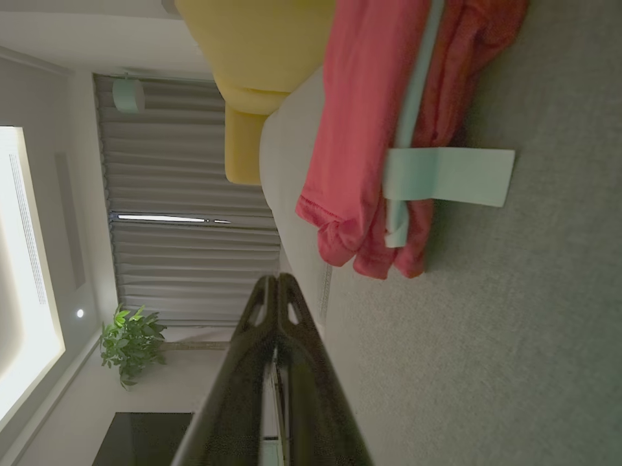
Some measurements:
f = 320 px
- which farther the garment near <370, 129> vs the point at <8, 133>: point at <8, 133>
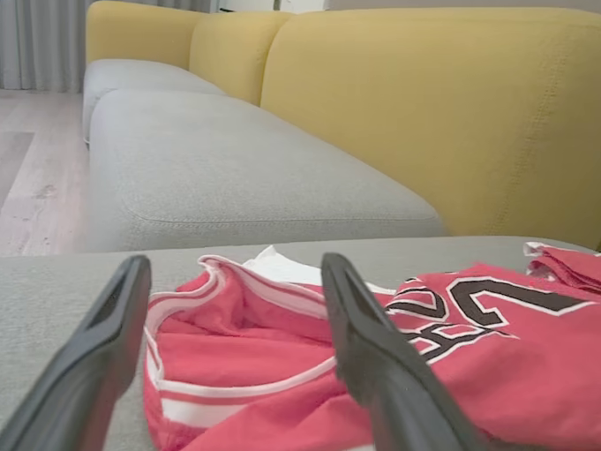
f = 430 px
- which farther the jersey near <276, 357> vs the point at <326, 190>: point at <326, 190>
